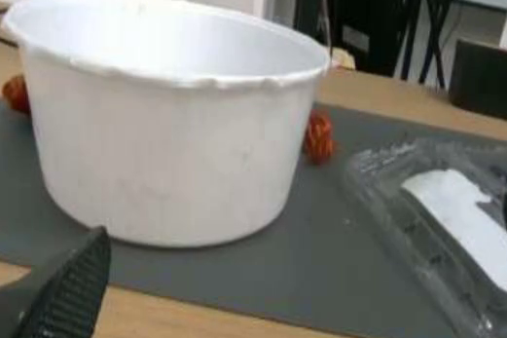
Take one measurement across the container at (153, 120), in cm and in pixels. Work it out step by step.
Physical size ≈ 17.6 cm
Edges: (30, 96), (300, 150)
Size in pixels = √((300 − 30)² + (150 − 96)²) = 275 px
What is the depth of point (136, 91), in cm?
25.3
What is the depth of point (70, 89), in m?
0.265
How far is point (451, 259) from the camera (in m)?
0.304
